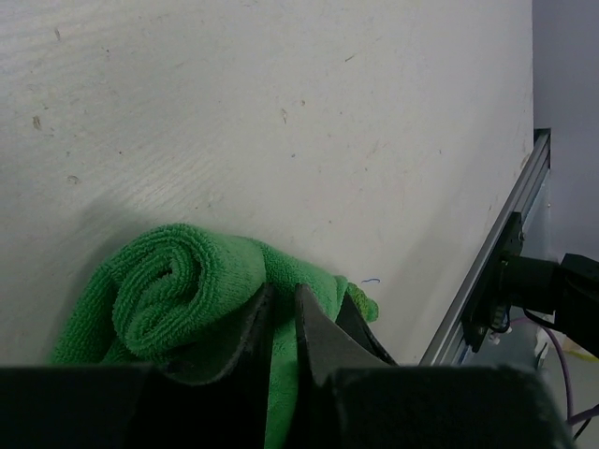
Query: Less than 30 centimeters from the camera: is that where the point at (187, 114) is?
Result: Yes.
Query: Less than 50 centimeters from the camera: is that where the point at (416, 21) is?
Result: Yes.
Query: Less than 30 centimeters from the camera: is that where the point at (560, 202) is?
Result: No.
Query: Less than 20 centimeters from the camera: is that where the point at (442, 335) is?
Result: No.
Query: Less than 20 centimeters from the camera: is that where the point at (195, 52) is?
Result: Yes.
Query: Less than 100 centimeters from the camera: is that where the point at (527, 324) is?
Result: Yes.
